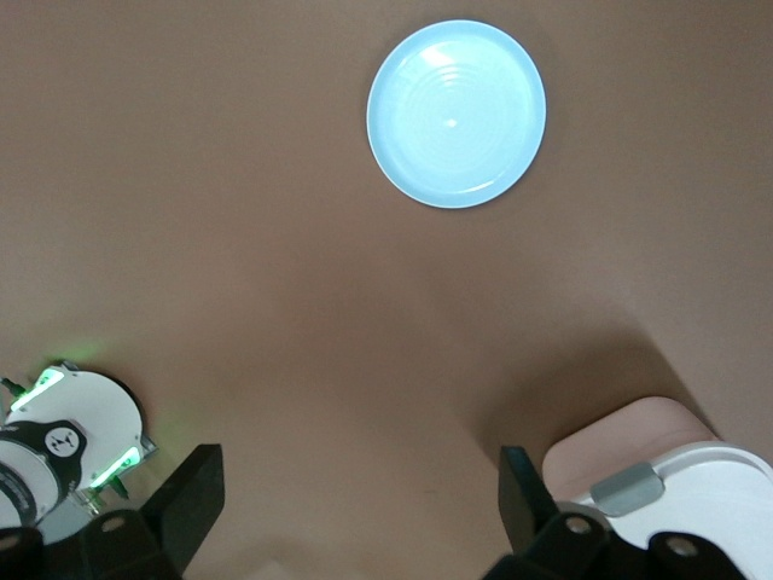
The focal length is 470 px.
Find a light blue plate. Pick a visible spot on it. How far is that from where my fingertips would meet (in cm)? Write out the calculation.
Where the fingertips would meet: at (361, 472), depth: about 16.4 cm
Light blue plate: at (457, 96), depth: about 49.4 cm
Forward = object depth - fingertip depth = 49.4 - 16.4 = 33.0 cm
Right of the fingertips: about 8.1 cm
Down from the fingertips: about -27.3 cm
Straight-line distance = sqrt(forward^2 + right^2 + down^2) = sqrt(33.0^2 + 8.1^2 + (-27.3)^2) = 43.6 cm
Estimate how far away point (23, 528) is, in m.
0.10
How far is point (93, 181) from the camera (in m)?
0.58
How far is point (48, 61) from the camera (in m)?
0.54
